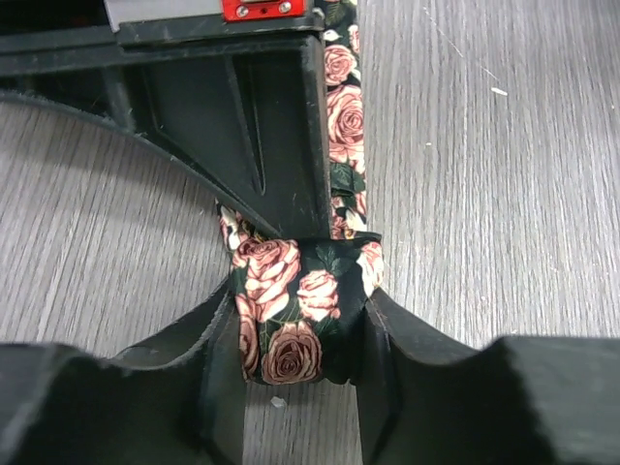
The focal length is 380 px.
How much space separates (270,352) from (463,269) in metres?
0.102

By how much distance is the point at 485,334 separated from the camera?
15.9 centimetres

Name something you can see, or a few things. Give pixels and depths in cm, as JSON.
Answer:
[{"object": "strip", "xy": [344, 108], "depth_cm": 15.6}, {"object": "small coil", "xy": [301, 305], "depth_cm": 11.5}]

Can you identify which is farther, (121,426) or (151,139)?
(151,139)

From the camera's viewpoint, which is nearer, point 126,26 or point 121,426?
point 121,426

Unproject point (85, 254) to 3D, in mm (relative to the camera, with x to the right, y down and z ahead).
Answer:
(-90, 8, 151)

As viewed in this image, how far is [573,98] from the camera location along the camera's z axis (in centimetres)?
20.1

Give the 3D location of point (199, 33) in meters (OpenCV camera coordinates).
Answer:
(-0.027, -0.049, 0.092)

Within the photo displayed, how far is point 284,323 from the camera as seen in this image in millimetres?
113

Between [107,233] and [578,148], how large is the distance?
22.7 centimetres

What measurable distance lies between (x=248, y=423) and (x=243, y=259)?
0.209ft

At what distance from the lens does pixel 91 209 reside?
6.14 inches

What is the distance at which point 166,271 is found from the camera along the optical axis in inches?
5.99

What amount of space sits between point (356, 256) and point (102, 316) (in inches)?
3.93

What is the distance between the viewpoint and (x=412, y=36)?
0.659 feet

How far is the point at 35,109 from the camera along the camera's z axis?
0.544 feet

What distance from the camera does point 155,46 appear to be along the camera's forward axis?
3.87 inches

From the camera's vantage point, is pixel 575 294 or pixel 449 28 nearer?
pixel 575 294
